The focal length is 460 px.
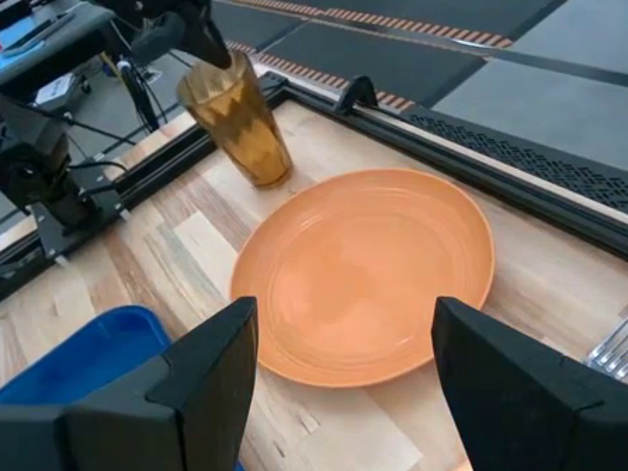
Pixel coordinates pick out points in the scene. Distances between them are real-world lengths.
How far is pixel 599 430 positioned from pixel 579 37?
2.665m

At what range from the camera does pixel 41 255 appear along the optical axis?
0.638 m

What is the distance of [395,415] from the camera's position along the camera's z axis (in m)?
0.351

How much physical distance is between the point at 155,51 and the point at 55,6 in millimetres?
950

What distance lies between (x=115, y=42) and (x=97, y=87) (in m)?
3.015

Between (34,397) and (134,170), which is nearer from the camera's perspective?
(34,397)

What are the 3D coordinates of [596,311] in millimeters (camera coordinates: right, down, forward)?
(219, 59, 357)

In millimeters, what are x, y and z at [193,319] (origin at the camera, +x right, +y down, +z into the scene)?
(-129, 90, 485)

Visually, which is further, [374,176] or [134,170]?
[134,170]

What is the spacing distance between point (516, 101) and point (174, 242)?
6.173ft

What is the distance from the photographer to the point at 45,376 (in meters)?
0.479

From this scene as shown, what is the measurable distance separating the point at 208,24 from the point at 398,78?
2194mm

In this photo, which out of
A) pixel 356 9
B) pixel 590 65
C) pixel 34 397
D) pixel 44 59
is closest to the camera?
pixel 34 397

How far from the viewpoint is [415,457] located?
0.326m

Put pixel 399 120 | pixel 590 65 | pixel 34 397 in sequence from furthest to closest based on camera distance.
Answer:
pixel 590 65 > pixel 399 120 > pixel 34 397

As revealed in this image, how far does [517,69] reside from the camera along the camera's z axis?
219.5cm

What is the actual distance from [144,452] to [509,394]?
2.18 inches

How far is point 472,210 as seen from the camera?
0.419 m

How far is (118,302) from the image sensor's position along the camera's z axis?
543mm

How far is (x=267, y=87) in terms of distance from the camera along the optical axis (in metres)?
0.764

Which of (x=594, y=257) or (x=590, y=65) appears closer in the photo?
(x=594, y=257)

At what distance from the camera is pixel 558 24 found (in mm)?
2358

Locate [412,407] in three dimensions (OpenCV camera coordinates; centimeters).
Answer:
(7.6, 13.2, 35.2)
